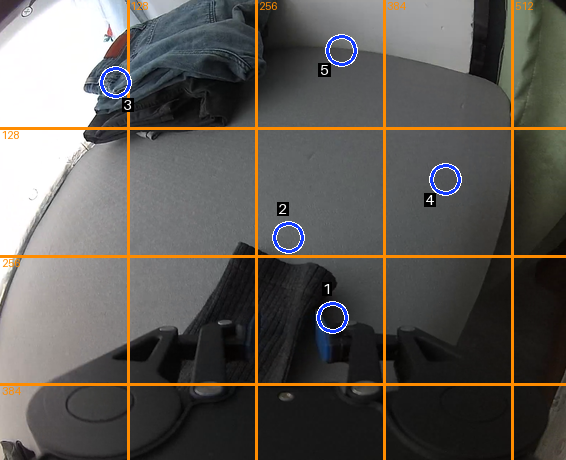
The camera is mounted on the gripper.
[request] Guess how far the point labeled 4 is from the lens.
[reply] 20.6 cm
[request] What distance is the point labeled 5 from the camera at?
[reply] 36.8 cm
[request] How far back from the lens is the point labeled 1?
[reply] 17.9 cm
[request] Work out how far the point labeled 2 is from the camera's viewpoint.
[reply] 22.2 cm
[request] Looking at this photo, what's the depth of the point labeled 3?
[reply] 33.1 cm
